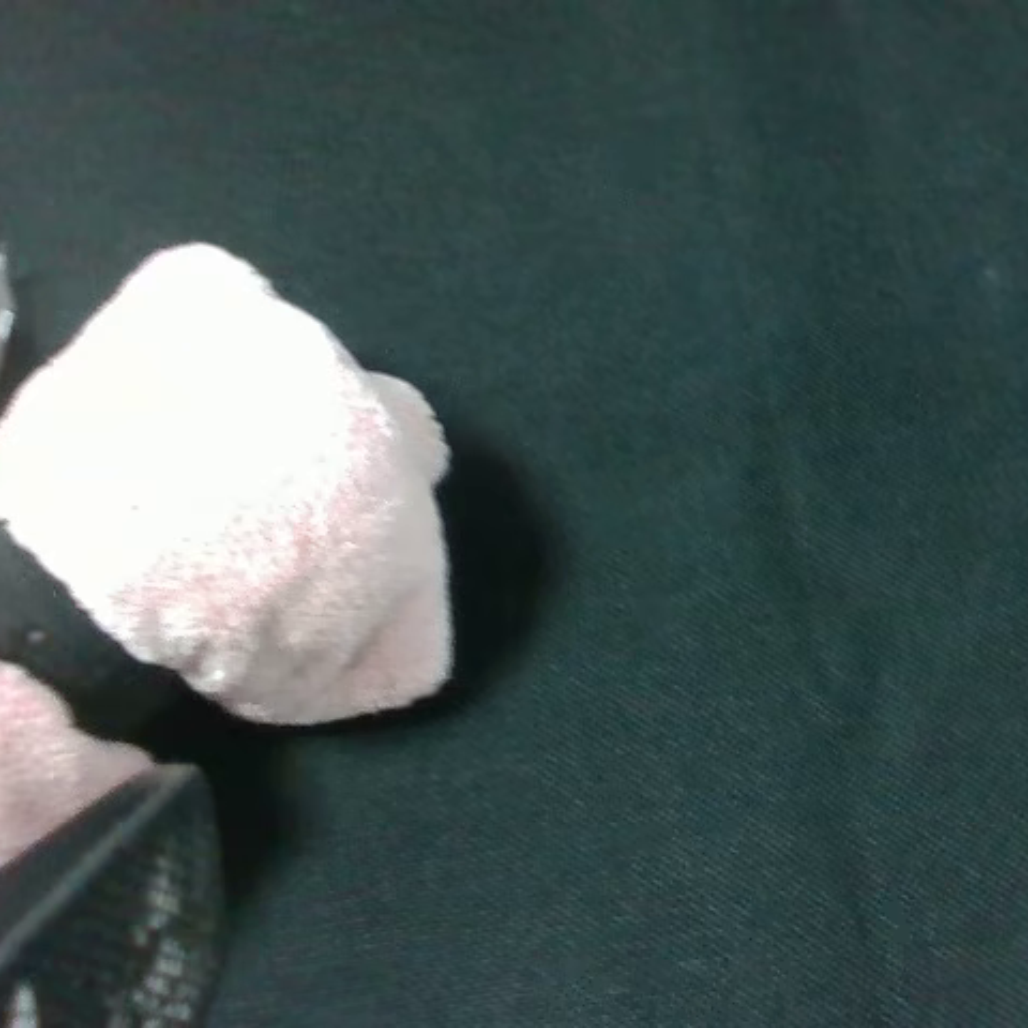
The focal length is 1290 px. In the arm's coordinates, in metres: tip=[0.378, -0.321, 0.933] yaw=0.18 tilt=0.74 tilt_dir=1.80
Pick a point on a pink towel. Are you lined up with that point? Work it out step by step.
Pink towel: at (221, 482)
Spot straight below the gripper: (725, 938)
Offset right in the picture ≈ -0.108 m
Offset up in the picture ≈ 0.094 m
Picture right, in the arm's axes = (cos(yaw), sin(yaw)) = (cos(0.18), sin(0.18)) = (0.984, 0.179)
Picture up, in the arm's axes = (-sin(yaw), cos(yaw)) = (-0.179, 0.984)
Move = offset right × picture right + offset up × picture up = -0.108 × (0.984, 0.179) + 0.094 × (-0.179, 0.984) = (-0.123, 0.073) m
Goal = tip + move = (0.378, -0.321) + (-0.123, 0.073) = (0.255, -0.248) m
Length of the move = √((-0.123)² + 0.073²) = 0.143 m
Lined up (within 0.02 m)? 0.143 ≥ 0.02, so no
